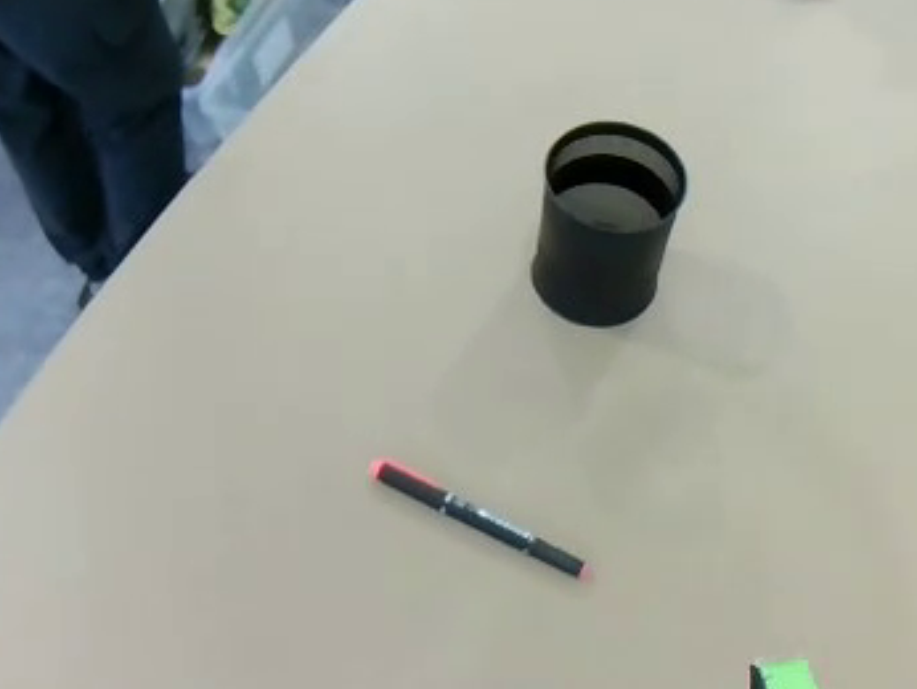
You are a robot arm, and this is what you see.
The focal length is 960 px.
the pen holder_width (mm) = 71
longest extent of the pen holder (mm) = 124
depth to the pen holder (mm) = 566
